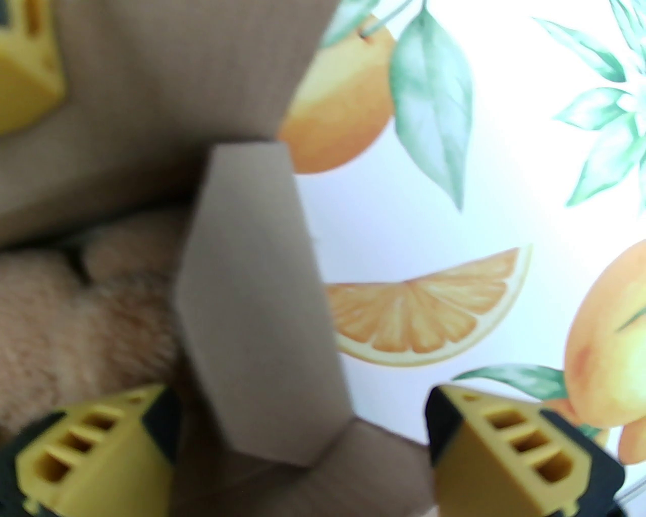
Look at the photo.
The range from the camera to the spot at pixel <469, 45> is 0.320 metres.
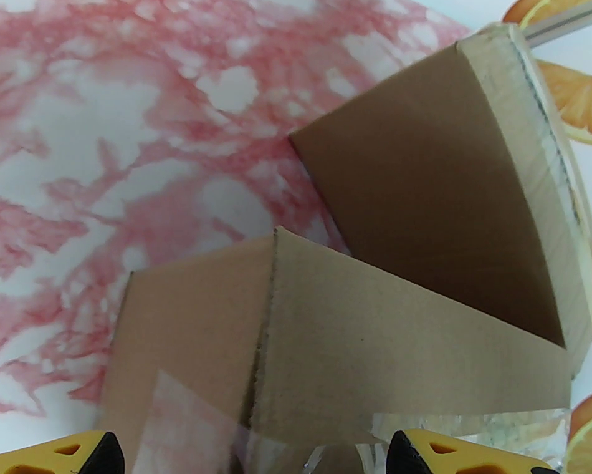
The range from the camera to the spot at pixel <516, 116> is 0.203 metres.
